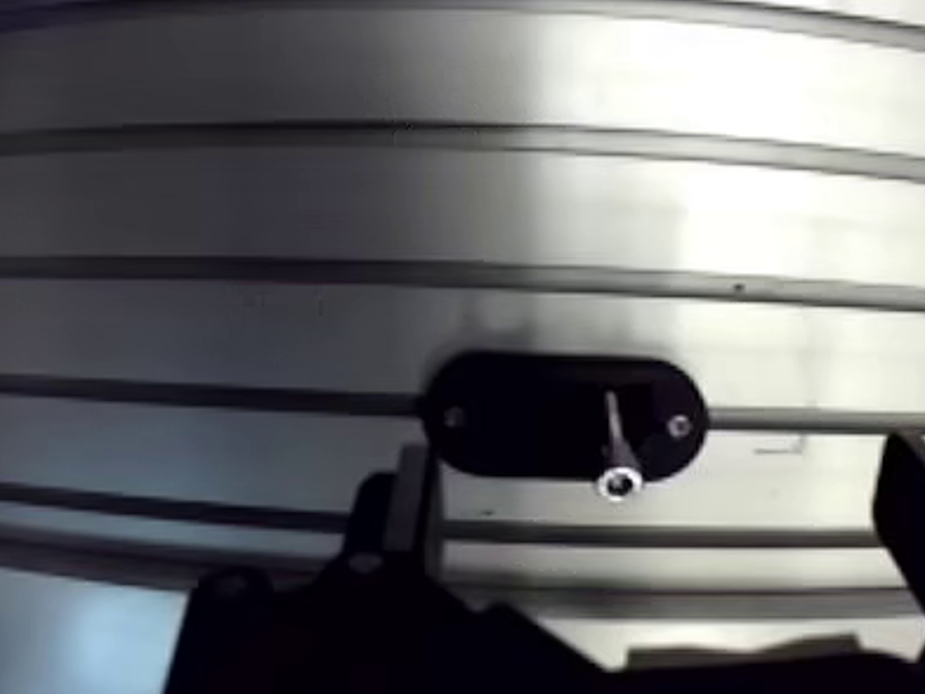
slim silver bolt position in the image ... column 614, row 449
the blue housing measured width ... Can't see any blue housing
